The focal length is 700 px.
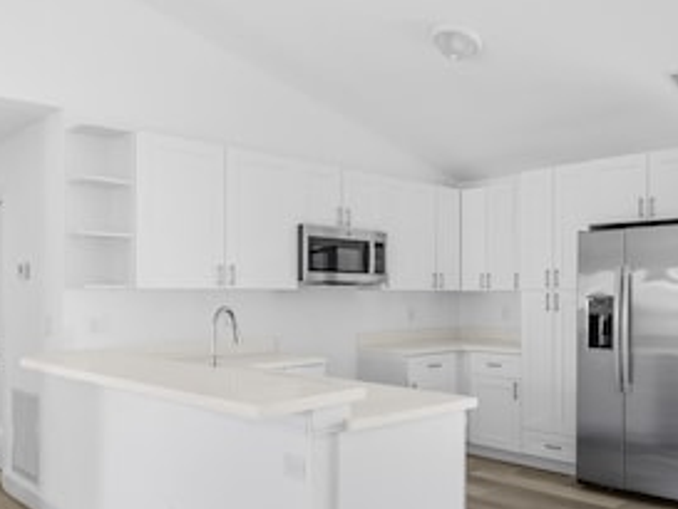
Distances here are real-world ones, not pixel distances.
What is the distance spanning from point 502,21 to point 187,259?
2399mm

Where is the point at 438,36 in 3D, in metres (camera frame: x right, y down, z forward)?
(0.61, -1.26, 4.15)

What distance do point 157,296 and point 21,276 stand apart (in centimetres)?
91

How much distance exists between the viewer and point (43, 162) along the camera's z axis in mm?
4905

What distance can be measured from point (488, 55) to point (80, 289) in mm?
2864

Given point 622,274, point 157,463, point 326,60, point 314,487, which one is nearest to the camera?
point 314,487

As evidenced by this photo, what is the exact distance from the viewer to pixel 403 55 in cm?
462

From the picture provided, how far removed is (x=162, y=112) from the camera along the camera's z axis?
501 centimetres

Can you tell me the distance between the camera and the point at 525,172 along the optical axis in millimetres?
5264

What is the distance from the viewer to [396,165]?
6.09 metres

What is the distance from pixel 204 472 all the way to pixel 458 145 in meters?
3.66

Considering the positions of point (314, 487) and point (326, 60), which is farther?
point (326, 60)

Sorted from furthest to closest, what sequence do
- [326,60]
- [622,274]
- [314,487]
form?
[326,60] > [622,274] > [314,487]

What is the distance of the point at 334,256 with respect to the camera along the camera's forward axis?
5230mm

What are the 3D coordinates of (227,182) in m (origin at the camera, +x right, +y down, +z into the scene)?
(-0.67, -0.45, 4.91)

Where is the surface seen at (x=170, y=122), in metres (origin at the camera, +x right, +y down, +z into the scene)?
(-1.03, -0.84, 5.04)

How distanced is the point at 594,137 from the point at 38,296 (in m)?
3.84

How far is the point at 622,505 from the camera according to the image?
13.1ft

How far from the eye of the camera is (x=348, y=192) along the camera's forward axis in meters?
5.43

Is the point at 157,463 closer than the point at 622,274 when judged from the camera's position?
Yes

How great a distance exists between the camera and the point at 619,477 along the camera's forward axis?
4.15 m

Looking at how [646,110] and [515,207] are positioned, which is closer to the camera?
[646,110]

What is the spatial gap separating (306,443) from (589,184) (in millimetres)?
3125
